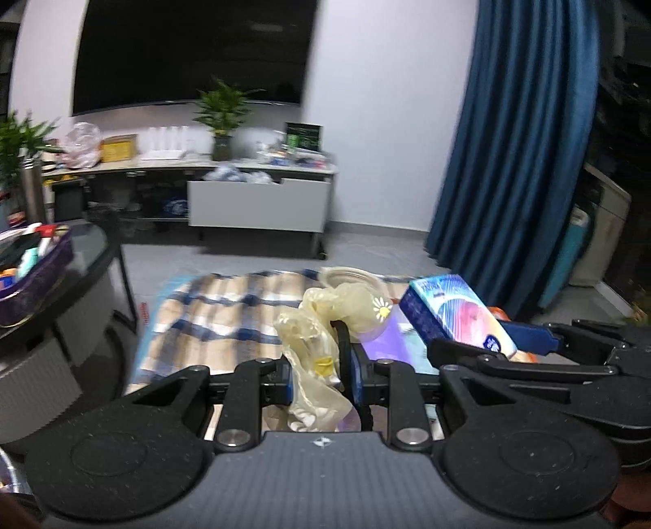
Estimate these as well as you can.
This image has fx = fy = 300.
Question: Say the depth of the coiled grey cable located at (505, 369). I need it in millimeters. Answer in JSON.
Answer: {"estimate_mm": null}

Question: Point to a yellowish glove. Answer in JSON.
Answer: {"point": [313, 342]}

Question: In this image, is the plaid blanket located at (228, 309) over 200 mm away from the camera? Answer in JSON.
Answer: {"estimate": true}

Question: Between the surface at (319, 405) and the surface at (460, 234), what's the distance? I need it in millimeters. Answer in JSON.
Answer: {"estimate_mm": 1557}

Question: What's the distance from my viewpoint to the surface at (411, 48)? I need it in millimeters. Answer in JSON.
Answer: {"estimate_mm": 1250}

